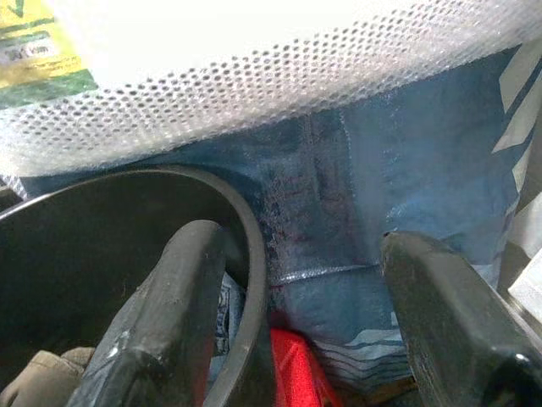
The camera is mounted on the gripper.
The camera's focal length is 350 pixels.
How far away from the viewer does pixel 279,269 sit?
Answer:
That's 44.9 cm.
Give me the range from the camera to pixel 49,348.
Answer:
Roughly 40.7 cm.
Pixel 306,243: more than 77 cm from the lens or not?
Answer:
nope
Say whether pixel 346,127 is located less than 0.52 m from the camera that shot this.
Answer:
yep
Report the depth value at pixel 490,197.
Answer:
About 42.0 cm from the camera.
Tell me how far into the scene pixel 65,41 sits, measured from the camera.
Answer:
22.3 cm.
